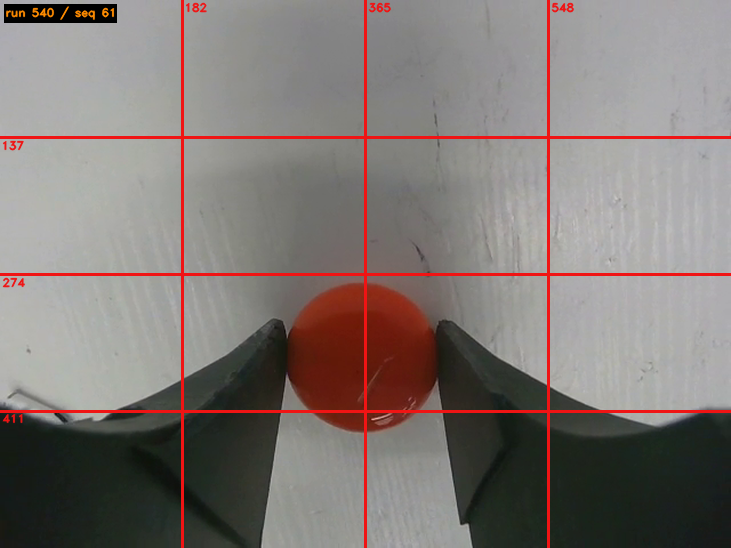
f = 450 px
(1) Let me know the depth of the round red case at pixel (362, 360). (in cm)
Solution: around 13.2 cm
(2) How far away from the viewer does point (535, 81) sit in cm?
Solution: around 13.3 cm
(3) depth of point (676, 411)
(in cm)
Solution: around 15.3 cm
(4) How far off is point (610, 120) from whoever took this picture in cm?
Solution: around 13.3 cm
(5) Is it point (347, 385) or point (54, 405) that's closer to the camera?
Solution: point (347, 385)
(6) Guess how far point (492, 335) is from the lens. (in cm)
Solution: around 15.1 cm
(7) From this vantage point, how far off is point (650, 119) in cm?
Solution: around 13.3 cm
